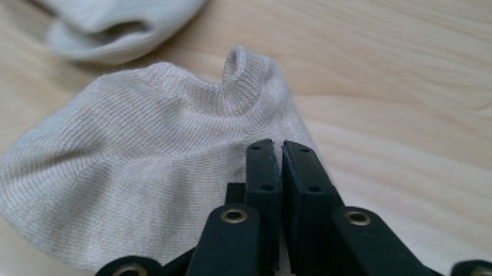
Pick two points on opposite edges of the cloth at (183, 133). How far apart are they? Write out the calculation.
True size ≈ 10.3 cm
Endpoints: (36, 246), (274, 64)
Size in pixels = sqrt((274 - 36)^2 + (246 - 64)^2) = 300 px
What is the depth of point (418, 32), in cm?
16.9
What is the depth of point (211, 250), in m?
0.06
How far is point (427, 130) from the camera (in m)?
0.14
